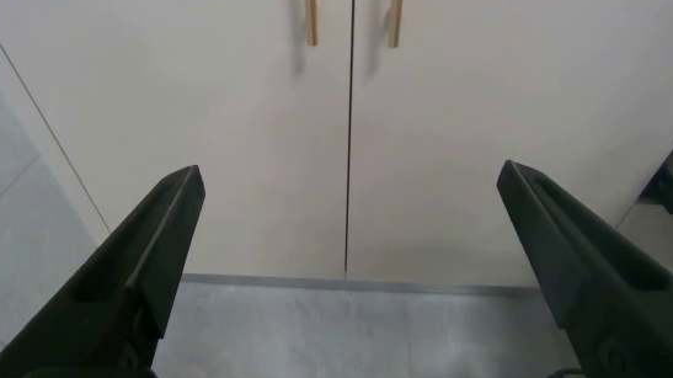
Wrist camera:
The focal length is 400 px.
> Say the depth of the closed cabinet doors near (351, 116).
0.457 metres
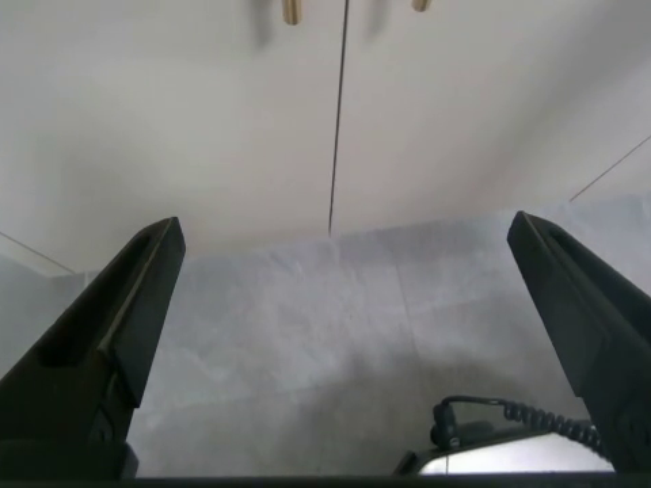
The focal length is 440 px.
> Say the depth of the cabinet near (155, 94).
0.299 metres
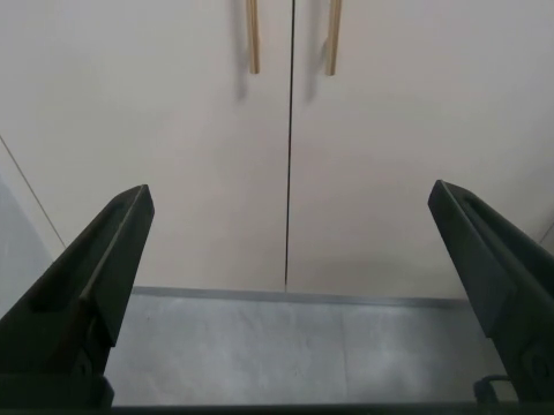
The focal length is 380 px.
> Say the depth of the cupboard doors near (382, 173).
0.483 metres
